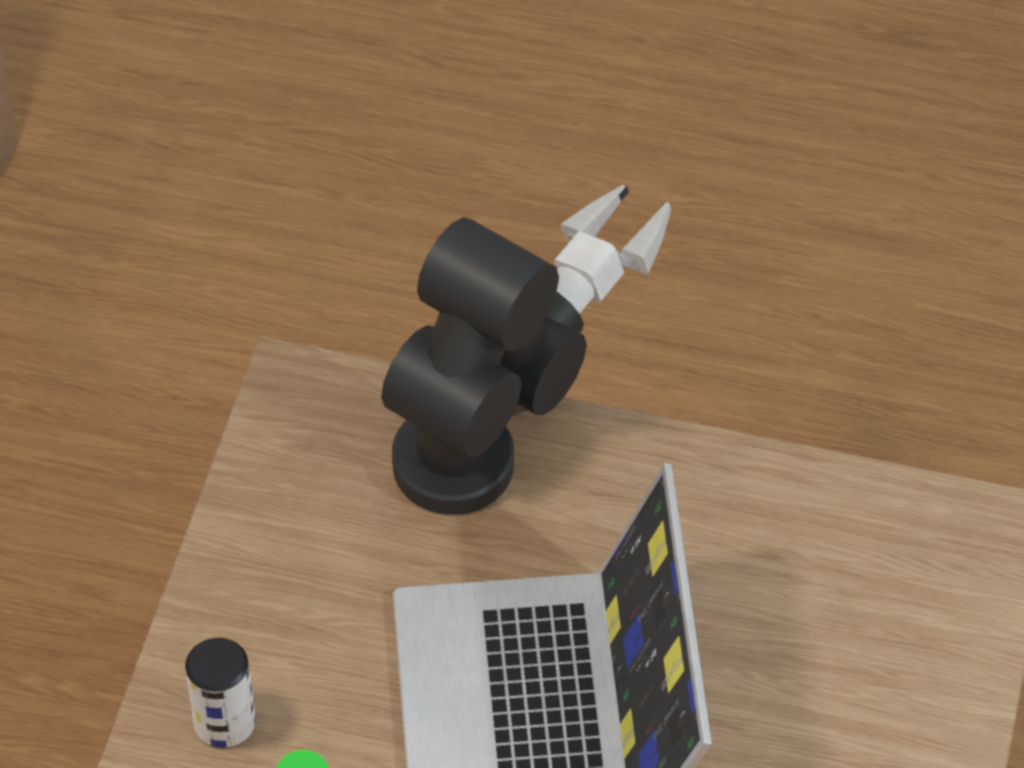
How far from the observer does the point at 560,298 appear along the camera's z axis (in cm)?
368.4

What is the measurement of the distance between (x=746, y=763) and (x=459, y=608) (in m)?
0.359

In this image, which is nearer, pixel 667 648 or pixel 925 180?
pixel 667 648

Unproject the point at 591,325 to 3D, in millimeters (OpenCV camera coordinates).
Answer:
(112, -82, 4589)

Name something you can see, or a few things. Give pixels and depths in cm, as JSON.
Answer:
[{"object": "laptop", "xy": [560, 661], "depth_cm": 352.4}]

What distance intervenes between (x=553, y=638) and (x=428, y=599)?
145 millimetres

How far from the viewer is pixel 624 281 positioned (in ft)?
15.212

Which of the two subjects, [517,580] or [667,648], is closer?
[667,648]

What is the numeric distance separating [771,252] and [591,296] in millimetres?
987

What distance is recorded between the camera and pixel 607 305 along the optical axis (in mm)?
4611

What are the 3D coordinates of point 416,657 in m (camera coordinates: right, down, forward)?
(-0.103, 0.295, 3.528)

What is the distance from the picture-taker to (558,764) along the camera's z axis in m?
3.447

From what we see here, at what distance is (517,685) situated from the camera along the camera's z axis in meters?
3.505

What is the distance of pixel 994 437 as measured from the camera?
176.02 inches

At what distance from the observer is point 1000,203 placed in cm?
472.2

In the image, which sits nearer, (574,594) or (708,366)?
(574,594)

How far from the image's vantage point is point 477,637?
3543 mm

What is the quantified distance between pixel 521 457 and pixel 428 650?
28.4cm
